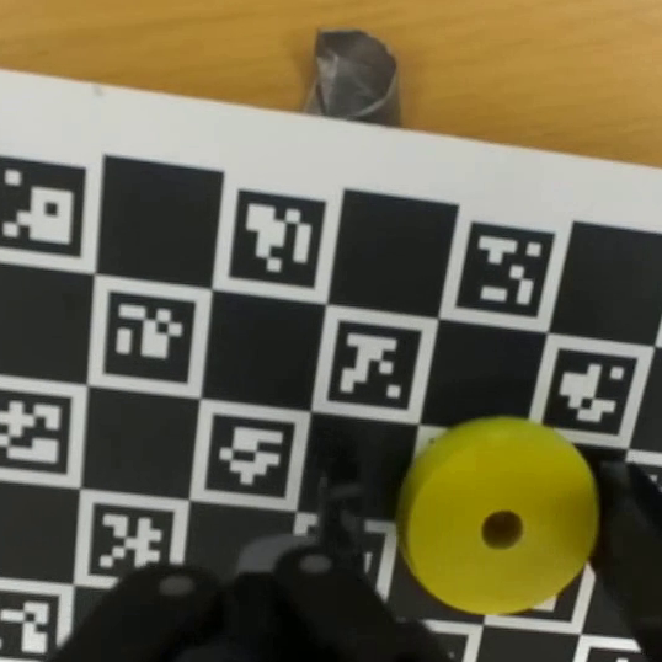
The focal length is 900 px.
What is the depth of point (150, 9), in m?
0.163
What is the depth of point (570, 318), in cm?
16.1
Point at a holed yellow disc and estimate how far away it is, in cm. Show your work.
Position in the image: (495, 522)
Edges: (398, 515), (597, 515)
Size in the image = 597 - 398 = 199 px
Real size ≈ 3.6 cm
Depth = focal length * real size / size in the image = 900 * 3.6 / 199 = 16.3 cm
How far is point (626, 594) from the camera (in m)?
0.152
